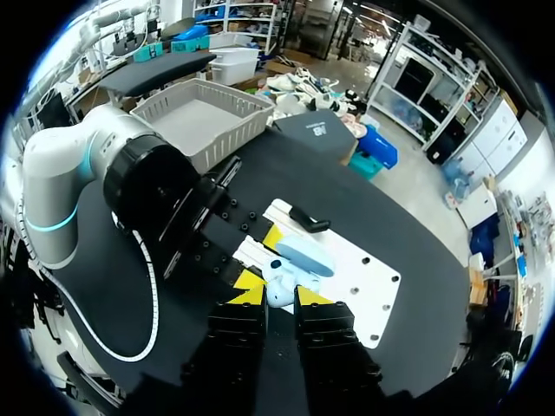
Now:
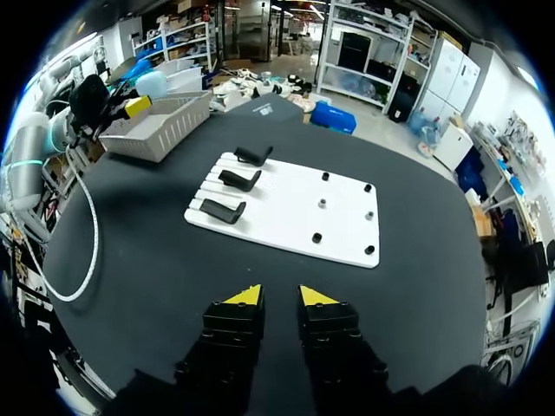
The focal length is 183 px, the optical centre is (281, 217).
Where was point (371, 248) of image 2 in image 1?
[376, 336]
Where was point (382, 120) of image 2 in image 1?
[420, 156]
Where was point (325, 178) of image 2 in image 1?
[365, 262]
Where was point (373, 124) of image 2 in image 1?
[410, 157]
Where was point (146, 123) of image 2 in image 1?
[190, 111]
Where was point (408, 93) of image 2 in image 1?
[453, 138]
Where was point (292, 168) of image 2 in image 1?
[339, 242]
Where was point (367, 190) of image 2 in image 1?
[394, 280]
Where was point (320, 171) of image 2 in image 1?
[362, 251]
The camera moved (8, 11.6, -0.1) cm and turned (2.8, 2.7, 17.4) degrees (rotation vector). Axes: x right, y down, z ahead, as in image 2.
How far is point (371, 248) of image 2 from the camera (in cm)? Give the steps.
Match in image 1: (376, 336)
Lens distortion: too large to triangulate
Depth by eye ≈ 23.4 cm
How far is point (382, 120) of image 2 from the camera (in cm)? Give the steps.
Match in image 1: (420, 156)
Lens distortion: too large to triangulate
Depth by eye ≈ 217.3 cm
